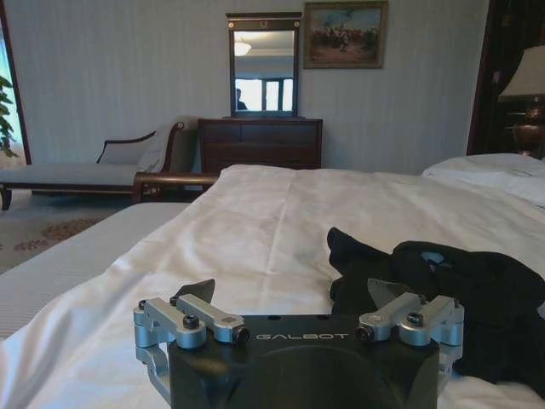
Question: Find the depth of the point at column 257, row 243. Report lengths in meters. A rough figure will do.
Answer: The depth is 0.63 m.

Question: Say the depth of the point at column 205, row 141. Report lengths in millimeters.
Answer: It's 3177 mm away.

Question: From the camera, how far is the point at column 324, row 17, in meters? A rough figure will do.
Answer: Estimated at 3.28 m.

